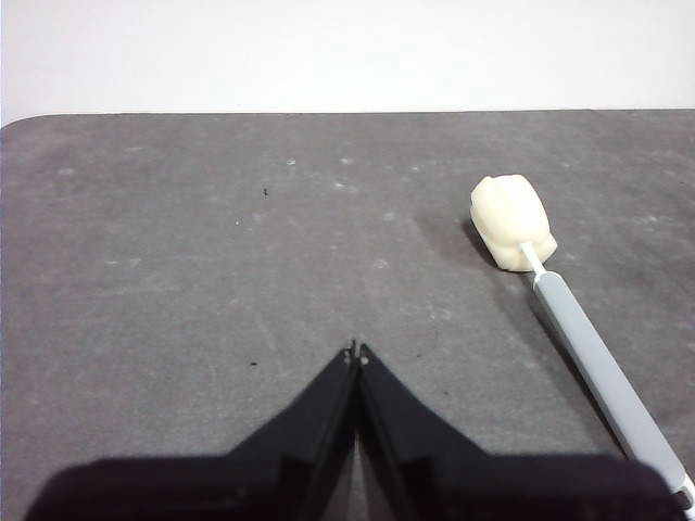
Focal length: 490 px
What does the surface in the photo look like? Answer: It is a flat, dark grey surface with a few small marks and specks.
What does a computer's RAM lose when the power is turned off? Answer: The data stored in it
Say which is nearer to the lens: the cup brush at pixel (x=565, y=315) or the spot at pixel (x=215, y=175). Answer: the cup brush at pixel (x=565, y=315)
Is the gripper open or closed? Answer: The gripper looks closed, with its fingertips together.
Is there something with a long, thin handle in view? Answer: Yes, there is an object with a long grey handle on the right.
